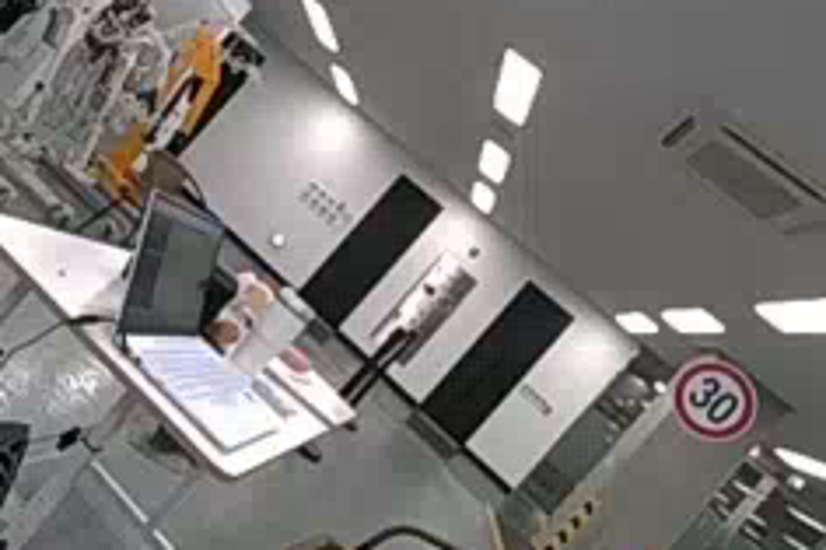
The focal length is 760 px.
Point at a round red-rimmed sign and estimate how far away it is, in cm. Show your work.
Pixel: (712, 390)
Endpoints: (673, 399), (757, 399)
Apparent size = 757 − 673 = 84 px
Actual size ≈ 48.8 cm
Distance = focal length × actual size / apparent size = 760 × 48.8 / 84 = 441.5 cm
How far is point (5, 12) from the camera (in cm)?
331.6
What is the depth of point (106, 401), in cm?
296.0
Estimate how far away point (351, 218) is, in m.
8.434
